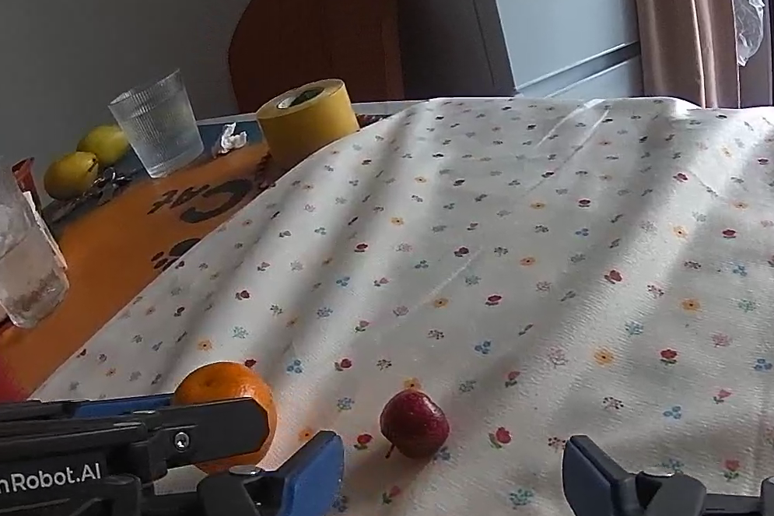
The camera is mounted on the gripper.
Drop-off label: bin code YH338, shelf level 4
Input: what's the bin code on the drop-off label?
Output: YH338
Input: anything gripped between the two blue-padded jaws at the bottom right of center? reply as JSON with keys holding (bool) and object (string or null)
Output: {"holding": false, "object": null}
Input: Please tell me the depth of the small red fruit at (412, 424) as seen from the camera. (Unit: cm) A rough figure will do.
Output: 20
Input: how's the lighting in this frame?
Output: Soft daylight, dim background
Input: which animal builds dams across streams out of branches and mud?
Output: Beavers build dams out of branches and mud.
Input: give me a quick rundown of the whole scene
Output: A tabletop is partly covered by a white cloth with small flowers, with an orange and a small dark red fruit near the black and blue gripper parts. On the uncovered orange part of the table at left are clear glasses, two yellowish fruits and a roll of yellow tape. Behind it are a grey wall, furniture and a curtain.
